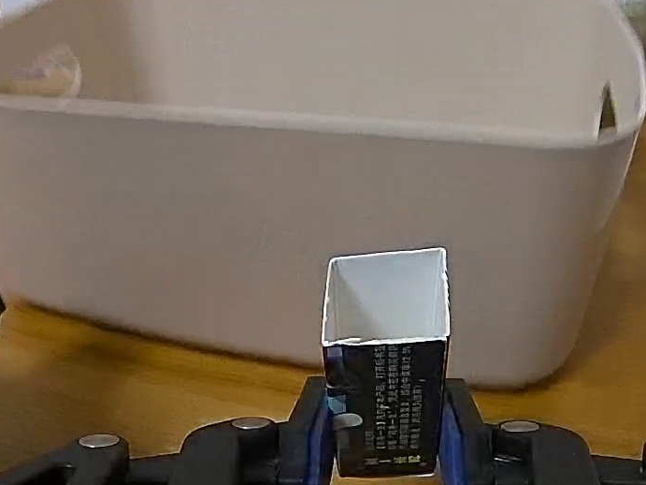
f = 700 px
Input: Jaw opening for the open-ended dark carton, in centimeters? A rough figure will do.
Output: 2 cm
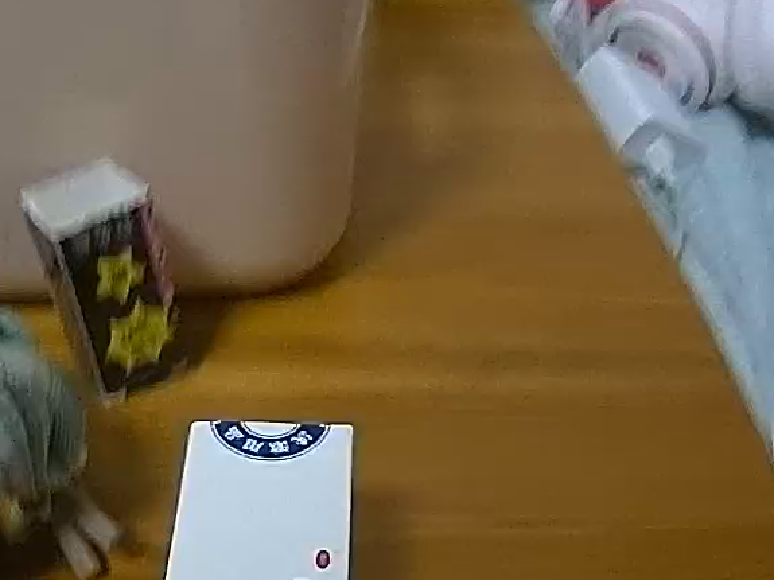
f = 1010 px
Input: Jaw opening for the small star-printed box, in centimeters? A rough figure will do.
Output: 3 cm
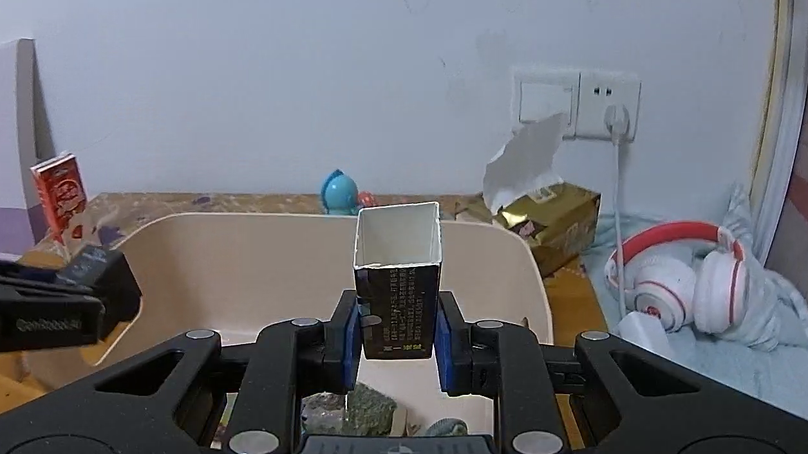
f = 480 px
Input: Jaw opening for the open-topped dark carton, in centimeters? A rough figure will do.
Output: 2 cm
